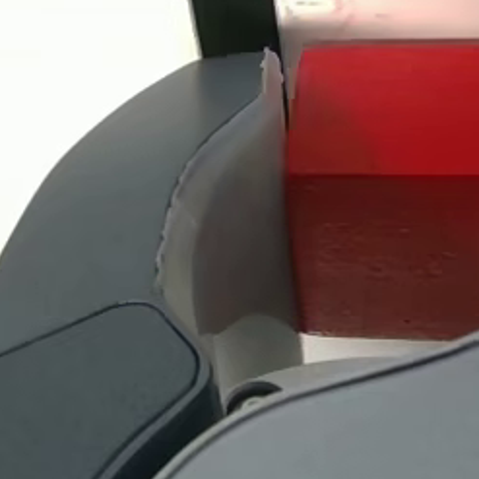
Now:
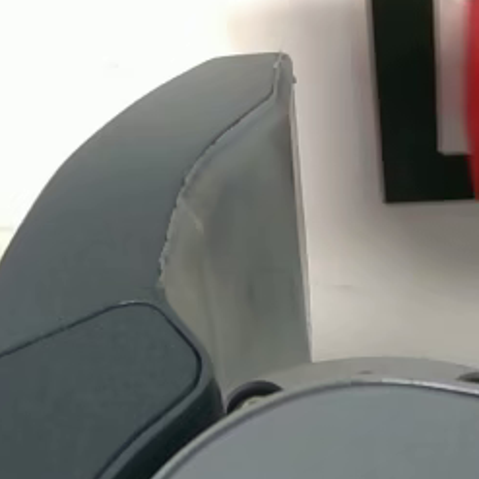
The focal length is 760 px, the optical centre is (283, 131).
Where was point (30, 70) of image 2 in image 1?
out of view
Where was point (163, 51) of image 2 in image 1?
out of view
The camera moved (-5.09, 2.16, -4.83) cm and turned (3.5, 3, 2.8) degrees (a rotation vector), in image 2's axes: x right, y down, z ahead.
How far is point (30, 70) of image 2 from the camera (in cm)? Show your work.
In image 1: out of view, so can't triangulate
Depth ≈ 22.7 cm
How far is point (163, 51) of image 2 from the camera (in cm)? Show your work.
In image 1: out of view, so can't triangulate
Depth ≈ 21.9 cm
